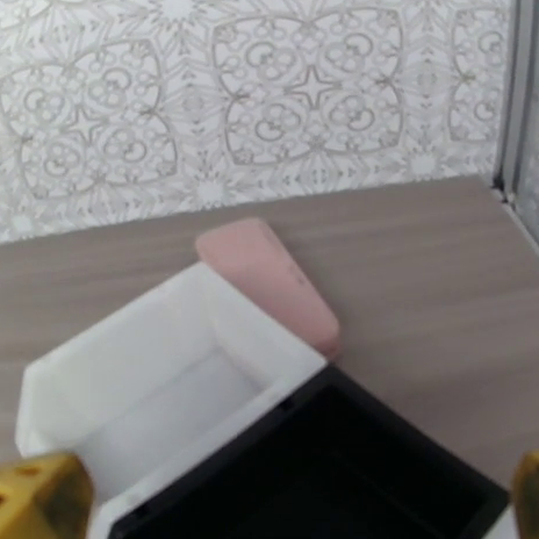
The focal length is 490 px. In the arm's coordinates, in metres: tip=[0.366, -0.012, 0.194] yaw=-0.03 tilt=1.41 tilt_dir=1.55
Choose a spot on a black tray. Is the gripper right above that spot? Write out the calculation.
Black tray: pixel (313, 495)
Spot straight below the gripper: below the picture
Error right in the picture: about -0.014 m
Error up in the picture: about 0.081 m
Picture right, in the arm's axes = (cos(yaw), sin(yaw)) = (cos(-0.03), sin(-0.03)) = (1.000, -0.030)
Picture up, in the arm's axes = (-sin(yaw), cos(yaw)) = (0.030, 1.000)
Move = error right * picture right + error up * picture up = -0.014 * (1.000, -0.030) + 0.081 * (0.030, 1.000) = (-0.012, 0.081) m
New position = tip + move = (0.366, -0.012) + (-0.012, 0.081) = (0.354, 0.069) m
Length of the move = sqrt((-0.012)^2 + 0.081^2) = 0.082 m
Lined up (within 0.02 m)? 0.082 >= 0.02, so no
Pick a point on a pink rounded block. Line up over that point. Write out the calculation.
Pink rounded block: pixel (268, 280)
Spot straight below the gripper: below the picture
Error right in the picture: about -0.044 m
Error up in the picture: about 0.246 m
Picture right, in the arm's axes = (cos(yaw), sin(yaw)) = (cos(-0.03), sin(-0.03)) = (1.000, -0.030)
Picture up, in the arm's axes = (-sin(yaw), cos(yaw)) = (0.030, 1.000)
Move = error right * picture right + error up * picture up = -0.044 * (1.000, -0.030) + 0.246 * (0.030, 1.000) = (-0.037, 0.247) m
New position = tip + move = (0.366, -0.012) + (-0.037, 0.247) = (0.329, 0.235) m
Length of the move = sqrt((-0.037)^2 + 0.247^2) = 0.250 m
Lined up before the move (within 0.02 m)? 0.250 >= 0.02, so no
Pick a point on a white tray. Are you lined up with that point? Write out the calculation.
White tray: pixel (159, 389)
Spot straight below the gripper: below the picture
Error right in the picture: about -0.124 m
Error up in the picture: about 0.161 m
Picture right, in the arm's axes = (cos(yaw), sin(yaw)) = (cos(-0.03), sin(-0.03)) = (1.000, -0.030)
Picture up, in the arm's axes = (-sin(yaw), cos(yaw)) = (0.030, 1.000)
Move = error right * picture right + error up * picture up = -0.124 * (1.000, -0.030) + 0.161 * (0.030, 1.000) = (-0.119, 0.165) m
New position = tip + move = (0.366, -0.012) + (-0.119, 0.165) = (0.247, 0.153) m
Length of the move = sqrt((-0.119)^2 + 0.165^2) = 0.203 m
Lined up (within 0.02 m)? 0.203 >= 0.02, so no
